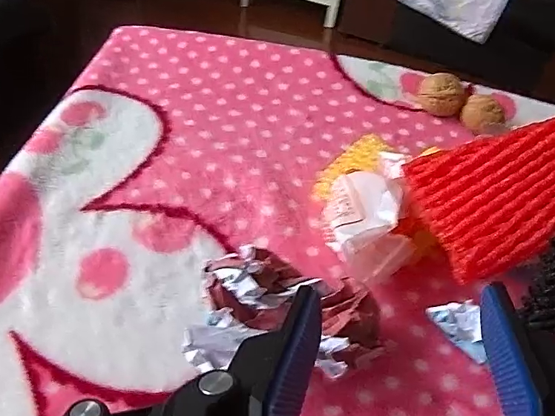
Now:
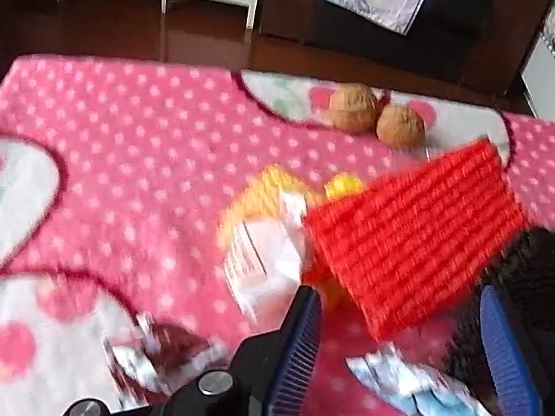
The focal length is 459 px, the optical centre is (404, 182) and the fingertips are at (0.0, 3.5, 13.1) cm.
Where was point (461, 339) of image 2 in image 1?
[536, 293]
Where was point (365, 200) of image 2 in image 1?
[459, 157]
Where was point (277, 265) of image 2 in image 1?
[376, 211]
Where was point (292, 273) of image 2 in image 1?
[390, 218]
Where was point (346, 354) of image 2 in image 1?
[426, 304]
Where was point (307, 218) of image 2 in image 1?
[407, 168]
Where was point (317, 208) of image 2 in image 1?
[417, 160]
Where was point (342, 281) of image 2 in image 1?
[434, 229]
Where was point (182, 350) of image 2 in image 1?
[281, 278]
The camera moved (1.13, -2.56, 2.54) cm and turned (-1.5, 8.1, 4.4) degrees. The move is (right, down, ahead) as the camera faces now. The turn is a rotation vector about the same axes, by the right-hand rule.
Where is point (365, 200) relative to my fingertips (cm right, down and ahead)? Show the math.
In image 1: (459, 157)
Lens distortion: small
Corrected for the turn = (459, 157) rotated by (1.5, -8.1, -4.4) degrees = (391, 143)
Parallax in y = 143 - 200 = -57 px
Pixels from centre = 143 - 182 = -39 px
Depth = (focal length * move down - pixels from centre * move ahead) / parallax = (459 * (-2.56) - (-39) * 2.54) / (-57) = (-1175.04 - (-99.06)) / (-57) = -1075.98 / (-57) = 18.9 cm
Right of the camera = (x - centre x) * depth / focal length = (365 - 404) * 18.9 / 459 = -1.6 cm
Down from the camera = (y - centre y) * depth / focal length = (200 - 182) * 18.9 / 459 = 0.7 cm
Offset = (right, down, depth) - fingertips = (-1.6, 0.7, 18.9) - (0.0, 3.5, 13.1) = (-1.6, -2.8, 5.8) cm
Would closing now pinch that exact spot? no
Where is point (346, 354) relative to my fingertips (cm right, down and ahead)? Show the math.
In image 1: (426, 304)
Lens distortion: too large to triangulate
Depth ≈ 21.4 cm
Right of the camera ≈ -2.9 cm
Down from the camera ≈ 8.5 cm
Offset = (right, down, depth) - fingertips = (-2.9, 8.5, 21.4) - (0.0, 3.5, 13.1) = (-2.9, 5.0, 8.3) cm
Would closing now pinch that exact spot? no
